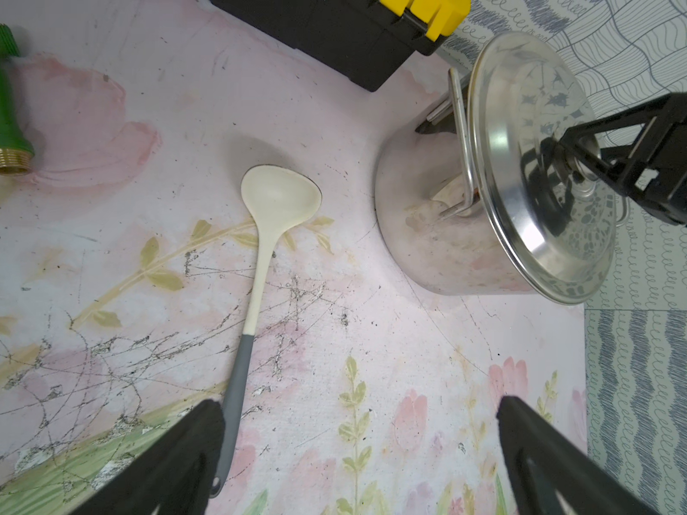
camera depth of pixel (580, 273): 26.9 centimetres
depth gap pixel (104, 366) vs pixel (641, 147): 4.9 centimetres
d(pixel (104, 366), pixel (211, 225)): 13.7 centimetres
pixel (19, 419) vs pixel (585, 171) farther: pixel (585, 171)
